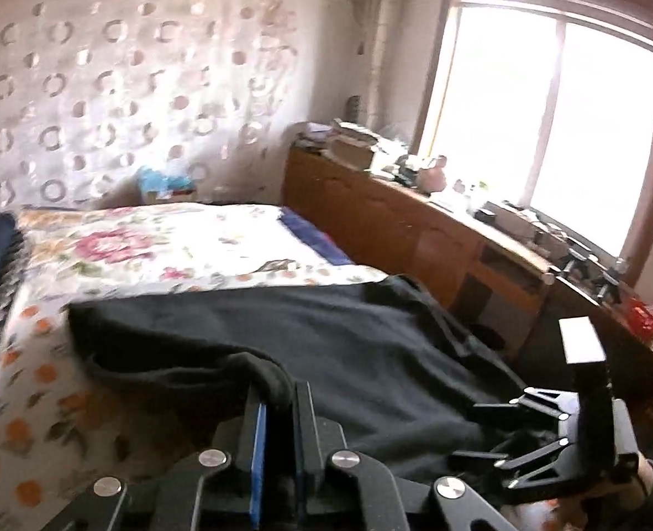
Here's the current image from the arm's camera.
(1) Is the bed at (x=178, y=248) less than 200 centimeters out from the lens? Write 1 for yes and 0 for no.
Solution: 1
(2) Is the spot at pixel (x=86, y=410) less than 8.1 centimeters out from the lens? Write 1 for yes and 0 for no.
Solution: 0
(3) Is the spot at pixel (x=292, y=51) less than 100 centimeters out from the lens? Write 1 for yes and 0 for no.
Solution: 0
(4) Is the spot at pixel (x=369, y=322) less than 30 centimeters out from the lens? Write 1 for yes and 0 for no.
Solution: 0
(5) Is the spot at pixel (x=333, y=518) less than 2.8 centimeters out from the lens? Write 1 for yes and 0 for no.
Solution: 0
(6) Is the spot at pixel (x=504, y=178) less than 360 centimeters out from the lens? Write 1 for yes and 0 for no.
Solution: 1
